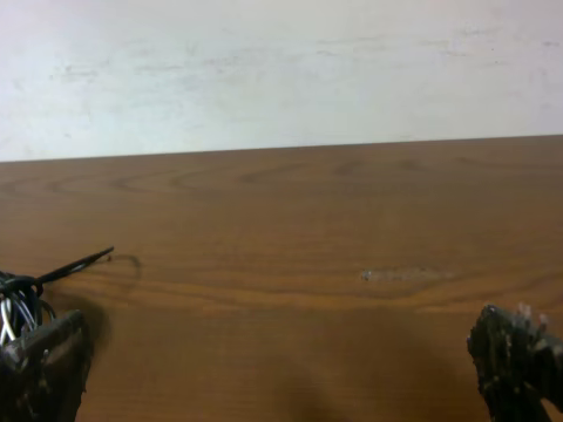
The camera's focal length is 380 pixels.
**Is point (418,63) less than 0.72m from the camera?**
Yes.

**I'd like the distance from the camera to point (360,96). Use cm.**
54.4cm.

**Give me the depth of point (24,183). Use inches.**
24.0in.

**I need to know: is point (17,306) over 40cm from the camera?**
No.

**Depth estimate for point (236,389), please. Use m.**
0.268m.

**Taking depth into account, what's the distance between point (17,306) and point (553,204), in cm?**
51.5cm.

